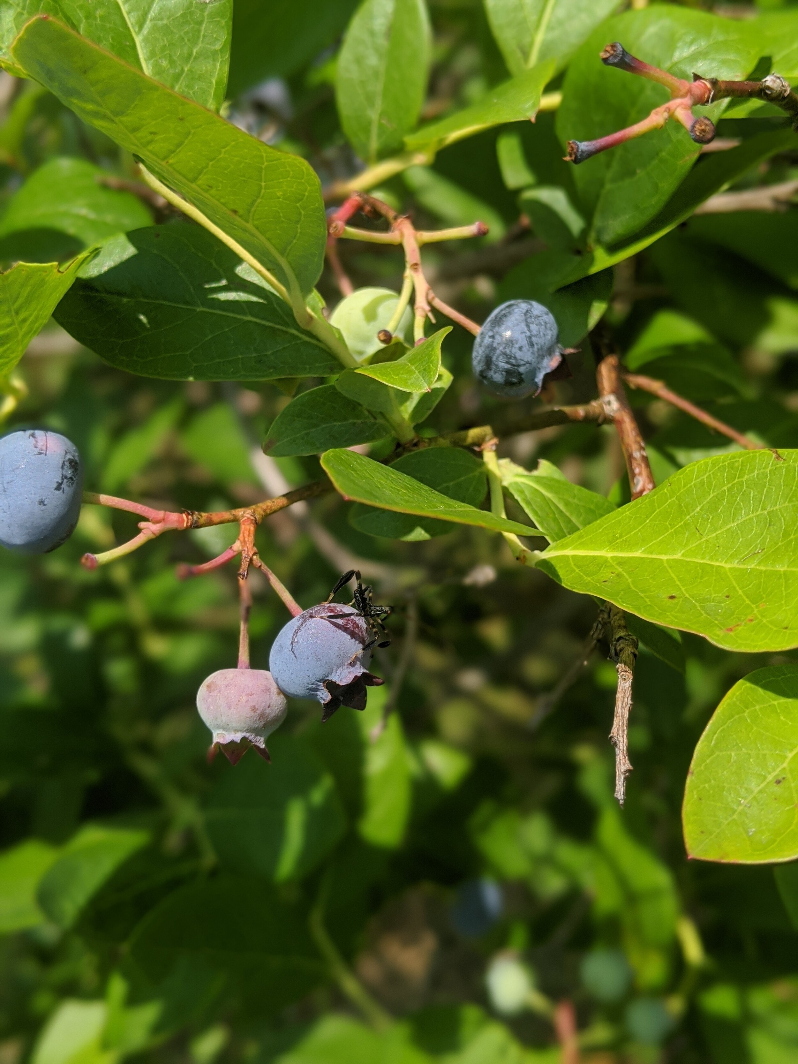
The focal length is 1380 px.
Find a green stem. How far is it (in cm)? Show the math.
Pixel: (347, 975)
Edge pixels: (310, 915), (383, 1030)
Size in the image = sqrt((383 - 310)^2 + (1030 - 915)^2) = 136 px
Real size: about 2.9 cm
Depth = focal length * real size / size in the image = 1380 * 2.9 / 136 = 29.4 cm
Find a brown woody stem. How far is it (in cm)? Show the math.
Pixel: (688, 409)
Edge pixels: (622, 373), (760, 449)
Size in the image = sqrt((760 - 622)^2 + (449 - 373)^2) = 158 px
Real size: about 2.5 cm
Depth = focal length * real size / size in the image = 1380 * 2.5 / 158 = 21.8 cm
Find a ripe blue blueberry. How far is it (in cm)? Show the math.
Pixel: (325, 658)
Edge pixels: (305, 610), (353, 709)
Size in the image = sqrt((353 - 305)^2 + (709 - 610)^2) = 110 px
Real size: about 1.4 cm
Depth = focal length * real size / size in the image = 1380 * 1.4 / 110 = 17.6 cm
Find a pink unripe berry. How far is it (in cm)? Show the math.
Pixel: (240, 711)
Edge pixels: (237, 762), (240, 668)
Size in the image = sqrt((240 - 237)^2 + (762 - 668)^2) = 94 px
Real size: about 1.2 cm
Depth = focal length * real size / size in the image = 1380 * 1.2 / 94 = 17.6 cm
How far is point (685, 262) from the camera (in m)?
0.24
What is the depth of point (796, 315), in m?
0.25
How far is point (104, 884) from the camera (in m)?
0.26
